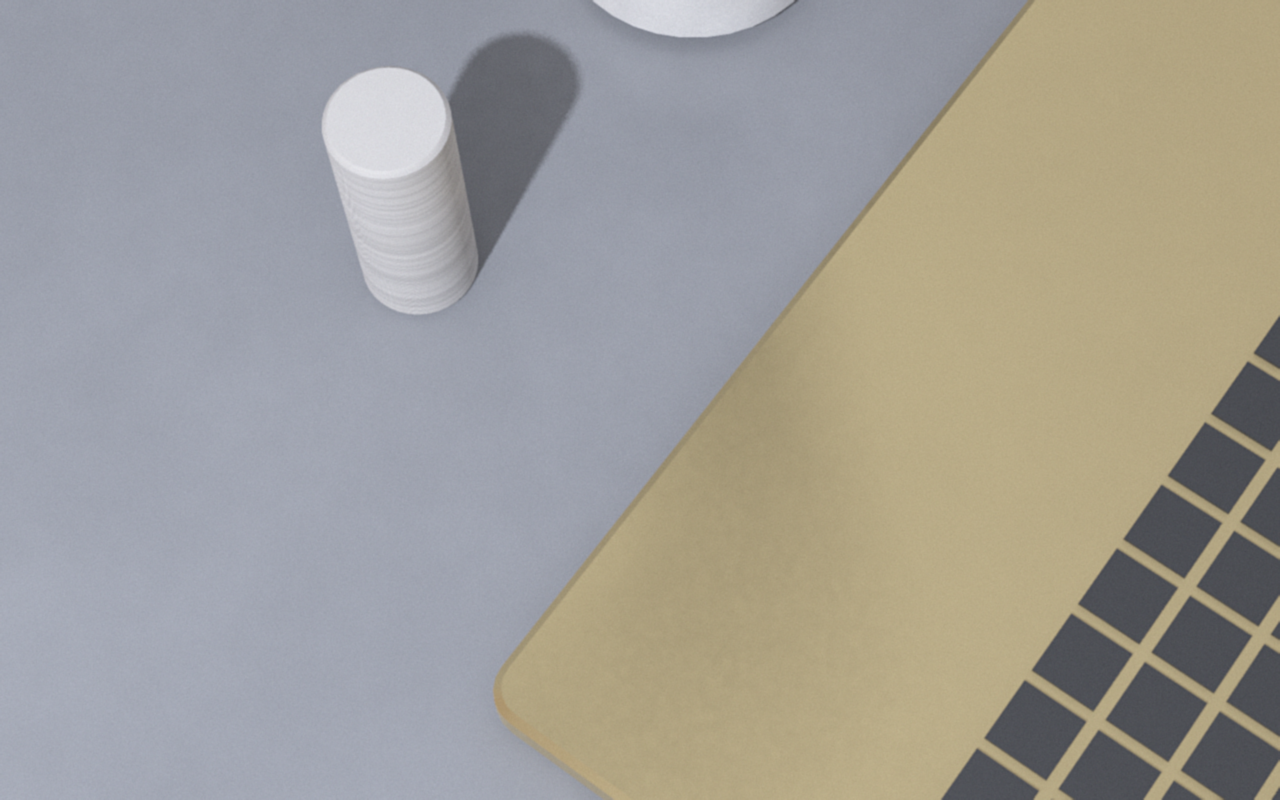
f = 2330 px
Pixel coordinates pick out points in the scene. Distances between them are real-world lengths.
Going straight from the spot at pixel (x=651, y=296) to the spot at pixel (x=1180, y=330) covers 12.6cm.
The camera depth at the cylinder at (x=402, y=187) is 50.7cm.
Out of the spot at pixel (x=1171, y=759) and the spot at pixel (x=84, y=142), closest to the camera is the spot at pixel (x=1171, y=759).
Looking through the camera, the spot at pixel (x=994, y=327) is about 54.7cm away.
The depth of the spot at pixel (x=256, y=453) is 55.1cm.
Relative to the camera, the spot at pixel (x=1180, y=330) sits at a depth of 54.5cm.
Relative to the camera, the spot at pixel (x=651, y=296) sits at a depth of 56.6cm.
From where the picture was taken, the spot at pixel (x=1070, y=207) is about 55.9cm away.
